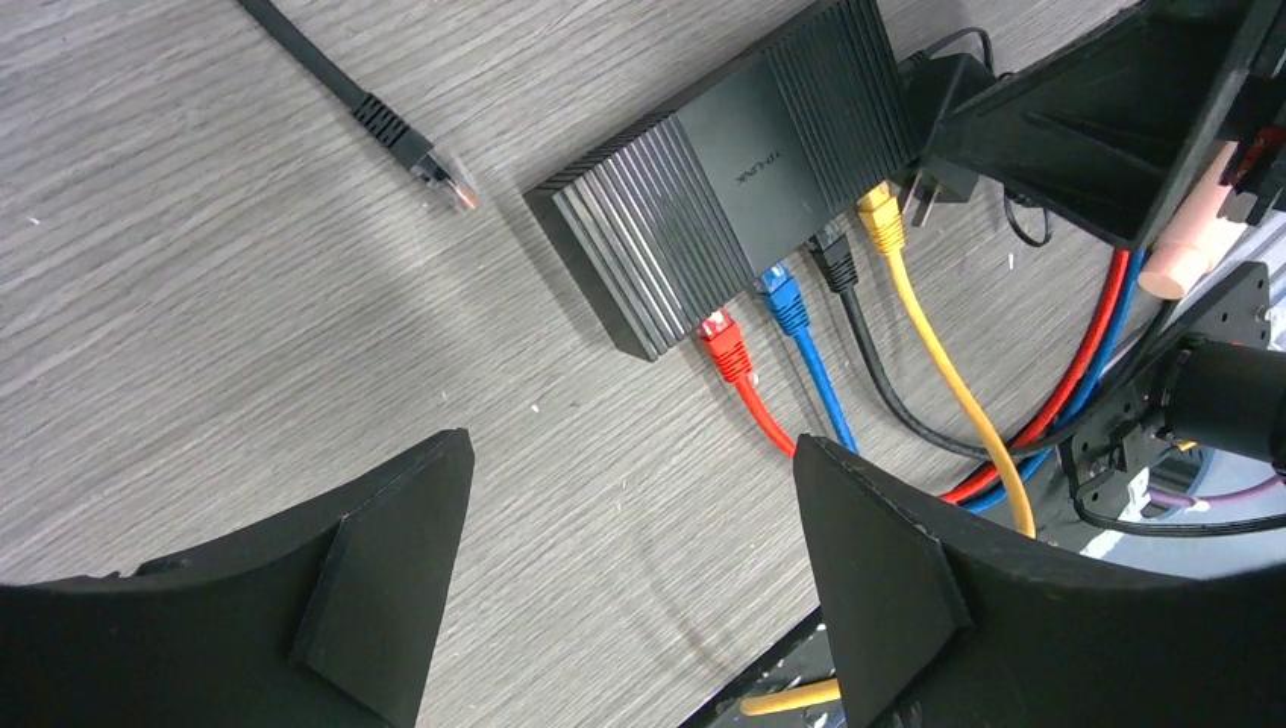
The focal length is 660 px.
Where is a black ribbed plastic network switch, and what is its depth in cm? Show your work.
Pixel: (698, 196)
Edges: (688, 86), (794, 247)
Span in pixels = √((794 - 688)² + (247 - 86)²) = 193 px
Physical span ≈ 6.6 cm
Distance from the camera = focal length · physical span / span in pixels = 660 · 6.6 / 193 = 22.6 cm
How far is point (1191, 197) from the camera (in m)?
0.361
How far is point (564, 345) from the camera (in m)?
0.236
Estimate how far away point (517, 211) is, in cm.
21.9
